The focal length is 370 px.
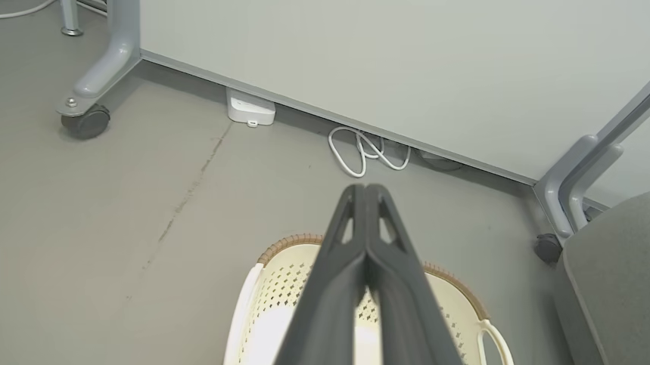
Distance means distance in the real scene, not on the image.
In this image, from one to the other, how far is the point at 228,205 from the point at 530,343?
1.897ft

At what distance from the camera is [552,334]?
64.4 cm

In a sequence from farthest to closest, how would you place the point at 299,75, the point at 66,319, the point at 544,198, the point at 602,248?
the point at 544,198 → the point at 299,75 → the point at 602,248 → the point at 66,319

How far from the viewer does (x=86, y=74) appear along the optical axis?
0.638 m

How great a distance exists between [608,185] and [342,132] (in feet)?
2.208

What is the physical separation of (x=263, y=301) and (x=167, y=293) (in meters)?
0.128

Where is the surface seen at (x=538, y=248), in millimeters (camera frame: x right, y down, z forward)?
(478, 149, 778)

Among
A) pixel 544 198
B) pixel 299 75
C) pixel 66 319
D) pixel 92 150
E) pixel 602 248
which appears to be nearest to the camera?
pixel 66 319

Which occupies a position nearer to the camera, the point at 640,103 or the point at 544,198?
the point at 640,103

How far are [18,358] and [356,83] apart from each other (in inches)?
24.31

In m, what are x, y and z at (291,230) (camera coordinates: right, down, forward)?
(-0.054, 0.081, 0.641)

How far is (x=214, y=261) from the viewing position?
56.6 cm

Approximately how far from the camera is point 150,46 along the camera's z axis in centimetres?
71.6

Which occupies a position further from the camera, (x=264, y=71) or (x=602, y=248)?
(x=264, y=71)

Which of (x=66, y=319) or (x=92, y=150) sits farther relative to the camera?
(x=92, y=150)

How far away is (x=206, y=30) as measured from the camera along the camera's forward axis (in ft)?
2.235

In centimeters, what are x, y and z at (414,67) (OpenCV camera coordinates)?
(16.9, -21.8, 67.8)

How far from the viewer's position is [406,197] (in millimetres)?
781

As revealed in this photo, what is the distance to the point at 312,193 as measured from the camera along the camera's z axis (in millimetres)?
713

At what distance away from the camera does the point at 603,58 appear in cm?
61.2

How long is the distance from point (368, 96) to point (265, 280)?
432 mm

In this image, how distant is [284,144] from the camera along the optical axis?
0.780 meters

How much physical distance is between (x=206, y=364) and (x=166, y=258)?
158 millimetres
